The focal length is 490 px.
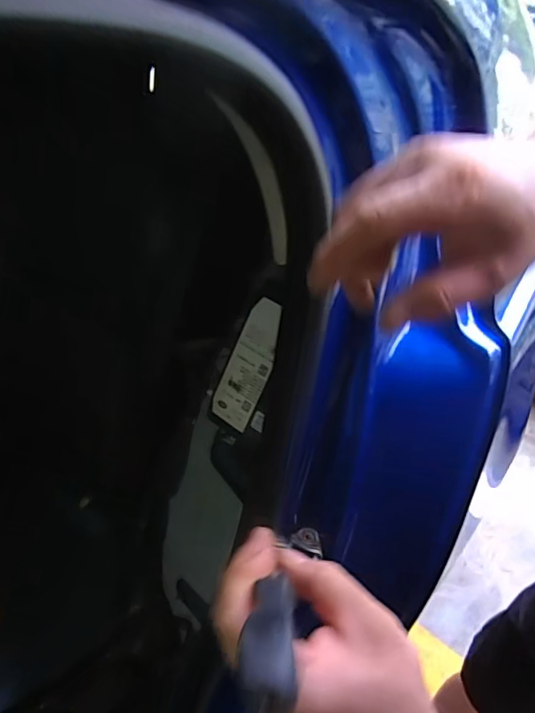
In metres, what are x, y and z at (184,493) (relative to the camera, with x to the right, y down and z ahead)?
(-0.109, 0.191, 0.619)

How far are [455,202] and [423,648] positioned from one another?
3.923 ft

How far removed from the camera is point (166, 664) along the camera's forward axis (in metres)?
0.673

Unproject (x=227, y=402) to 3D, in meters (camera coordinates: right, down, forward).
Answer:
(-0.045, 0.063, 0.547)

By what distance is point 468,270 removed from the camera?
0.828ft

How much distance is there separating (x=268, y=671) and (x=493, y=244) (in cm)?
21.4

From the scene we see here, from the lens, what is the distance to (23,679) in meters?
0.627

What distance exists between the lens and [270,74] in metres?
0.326

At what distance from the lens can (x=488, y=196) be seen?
239 mm

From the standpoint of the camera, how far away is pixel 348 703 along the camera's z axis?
0.638 feet

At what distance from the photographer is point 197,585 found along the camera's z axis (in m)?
0.598

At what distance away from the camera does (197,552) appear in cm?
59.9

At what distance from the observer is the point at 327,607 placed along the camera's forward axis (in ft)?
0.755

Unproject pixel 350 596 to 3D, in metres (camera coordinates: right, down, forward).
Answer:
(0.043, 0.127, 0.236)

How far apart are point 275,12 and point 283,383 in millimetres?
339

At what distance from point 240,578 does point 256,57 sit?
0.291 meters
